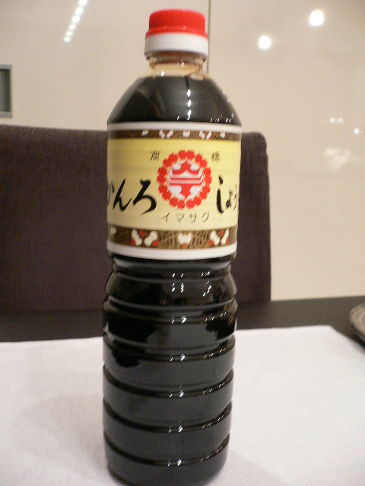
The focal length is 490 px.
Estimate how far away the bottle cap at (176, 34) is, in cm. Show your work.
Opposite edges: (145, 37), (208, 37)
Real size ≈ 3.5 cm
Apparent size = 208 − 145 = 63 px
Distance from the camera = focal length × real size ÷ apparent size = 490 × 3.5 ÷ 63 = 27.2 cm
